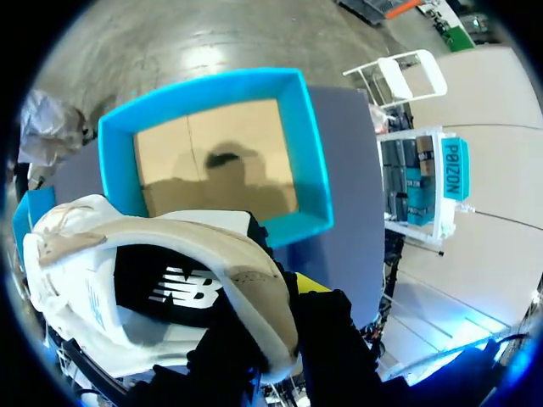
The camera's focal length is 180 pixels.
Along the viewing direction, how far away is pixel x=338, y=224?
48.8 centimetres
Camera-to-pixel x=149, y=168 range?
30.7 centimetres
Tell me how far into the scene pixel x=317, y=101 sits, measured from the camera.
41.7 centimetres
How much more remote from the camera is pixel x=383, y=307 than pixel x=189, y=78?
103.9 centimetres
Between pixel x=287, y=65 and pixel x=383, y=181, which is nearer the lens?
pixel x=287, y=65
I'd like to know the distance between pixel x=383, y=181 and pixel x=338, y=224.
119.2 centimetres
